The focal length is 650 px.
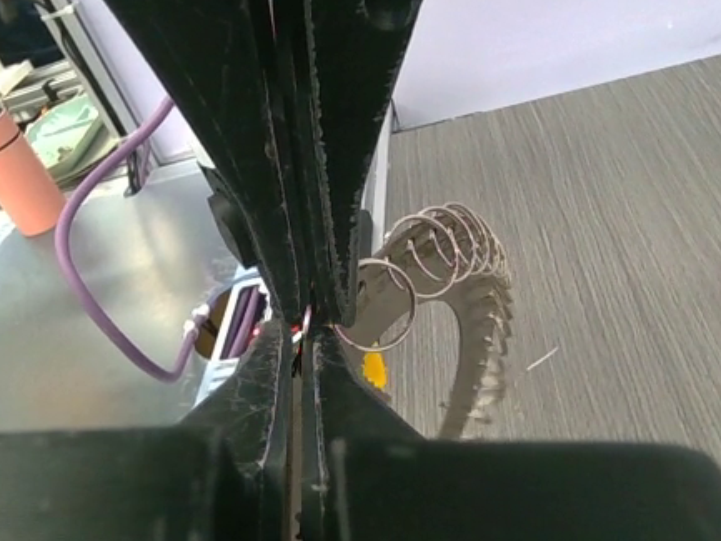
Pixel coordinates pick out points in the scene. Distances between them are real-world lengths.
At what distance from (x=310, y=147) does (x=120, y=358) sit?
17.44 inches

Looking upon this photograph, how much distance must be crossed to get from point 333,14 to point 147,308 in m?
0.492

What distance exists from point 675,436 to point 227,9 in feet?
1.050

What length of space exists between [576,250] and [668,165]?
0.351 ft

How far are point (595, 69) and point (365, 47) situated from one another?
624 mm

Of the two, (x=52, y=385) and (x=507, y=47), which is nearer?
(x=52, y=385)

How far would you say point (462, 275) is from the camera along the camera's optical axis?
0.596ft

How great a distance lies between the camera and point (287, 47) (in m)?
0.091

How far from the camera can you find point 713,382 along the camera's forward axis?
0.344 meters

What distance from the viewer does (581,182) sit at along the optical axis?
500 mm

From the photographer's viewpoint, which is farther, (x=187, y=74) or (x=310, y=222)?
(x=310, y=222)

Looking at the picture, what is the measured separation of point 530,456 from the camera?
0.114ft

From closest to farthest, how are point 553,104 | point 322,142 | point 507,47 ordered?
point 322,142
point 553,104
point 507,47

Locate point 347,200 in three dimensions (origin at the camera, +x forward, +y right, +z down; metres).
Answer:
(0.113, -0.002, -0.012)

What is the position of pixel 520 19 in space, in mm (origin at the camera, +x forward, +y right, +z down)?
(624, 151, -238)

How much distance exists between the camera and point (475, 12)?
2.044ft

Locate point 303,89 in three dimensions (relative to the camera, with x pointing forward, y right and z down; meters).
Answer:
(0.096, -0.008, -0.027)

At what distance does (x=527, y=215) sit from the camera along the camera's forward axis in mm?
490

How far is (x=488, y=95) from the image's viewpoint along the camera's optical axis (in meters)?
0.671

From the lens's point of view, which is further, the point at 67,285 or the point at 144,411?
the point at 67,285

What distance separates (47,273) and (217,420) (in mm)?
625

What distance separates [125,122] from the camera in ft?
2.340

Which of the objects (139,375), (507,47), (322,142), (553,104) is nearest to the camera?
(322,142)
